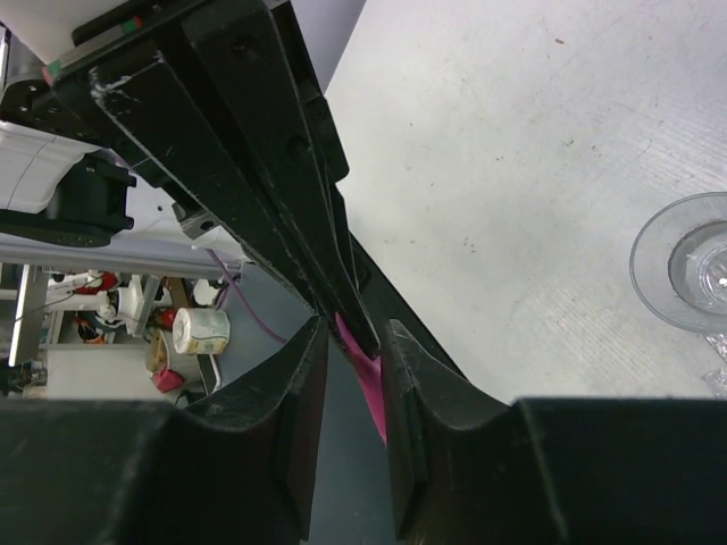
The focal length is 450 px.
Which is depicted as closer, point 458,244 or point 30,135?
point 30,135

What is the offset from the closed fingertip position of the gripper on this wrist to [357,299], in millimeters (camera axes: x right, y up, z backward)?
(2, 9, -11)

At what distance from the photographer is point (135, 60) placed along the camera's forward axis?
11.4 cm

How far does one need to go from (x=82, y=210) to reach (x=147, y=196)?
67 millimetres

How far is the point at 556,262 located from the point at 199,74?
1.319ft

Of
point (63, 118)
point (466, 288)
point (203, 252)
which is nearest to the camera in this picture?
point (63, 118)

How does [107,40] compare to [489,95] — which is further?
[489,95]

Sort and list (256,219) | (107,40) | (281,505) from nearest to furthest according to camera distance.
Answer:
(281,505)
(107,40)
(256,219)

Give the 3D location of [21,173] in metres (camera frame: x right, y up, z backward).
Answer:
(-0.252, 0.072, -0.328)

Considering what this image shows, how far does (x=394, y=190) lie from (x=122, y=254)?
1.682 ft

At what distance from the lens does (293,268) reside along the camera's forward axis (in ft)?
0.503

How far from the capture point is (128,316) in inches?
62.80

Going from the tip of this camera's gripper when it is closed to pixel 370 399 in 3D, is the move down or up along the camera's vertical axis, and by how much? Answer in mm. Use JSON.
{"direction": "down", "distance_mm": 28}

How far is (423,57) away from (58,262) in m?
0.645

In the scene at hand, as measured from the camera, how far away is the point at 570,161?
44.3 centimetres

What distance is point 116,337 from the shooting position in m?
2.723

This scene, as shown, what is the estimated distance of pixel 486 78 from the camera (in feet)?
1.748

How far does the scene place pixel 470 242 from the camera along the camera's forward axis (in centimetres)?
52.7

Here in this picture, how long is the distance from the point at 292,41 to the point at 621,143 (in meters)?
0.367

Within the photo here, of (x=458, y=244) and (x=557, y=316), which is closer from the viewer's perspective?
(x=557, y=316)

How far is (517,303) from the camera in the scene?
18.65 inches

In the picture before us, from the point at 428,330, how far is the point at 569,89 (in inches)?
12.26

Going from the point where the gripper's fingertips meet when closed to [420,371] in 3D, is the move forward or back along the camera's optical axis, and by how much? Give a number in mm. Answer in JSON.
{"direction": "back", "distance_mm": 54}

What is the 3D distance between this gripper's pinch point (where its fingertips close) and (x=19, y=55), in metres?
0.208

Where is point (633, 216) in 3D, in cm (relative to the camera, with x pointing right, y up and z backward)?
(24.2, 4.8, -39.3)

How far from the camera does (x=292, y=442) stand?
0.081m

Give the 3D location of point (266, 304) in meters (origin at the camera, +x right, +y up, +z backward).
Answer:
(-0.188, -0.068, -0.887)
